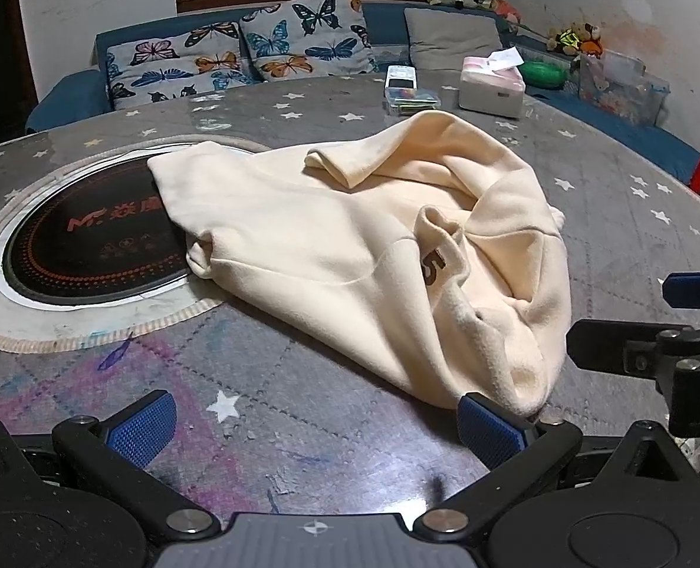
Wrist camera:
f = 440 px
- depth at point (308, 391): 19.7 centimetres.
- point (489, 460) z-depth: 11.3 centimetres.
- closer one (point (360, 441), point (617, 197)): Point (360, 441).
